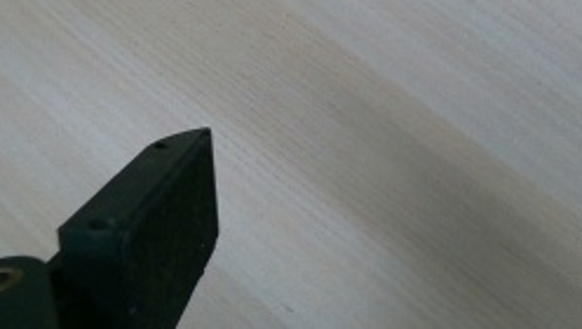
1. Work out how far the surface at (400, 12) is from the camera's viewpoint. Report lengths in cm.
16.1
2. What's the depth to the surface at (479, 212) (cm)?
15.2
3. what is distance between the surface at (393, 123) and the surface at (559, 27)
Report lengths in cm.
6.0
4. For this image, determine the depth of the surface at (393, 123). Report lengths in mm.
160
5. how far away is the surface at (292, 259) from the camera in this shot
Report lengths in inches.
6.6
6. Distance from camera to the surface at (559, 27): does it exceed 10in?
no
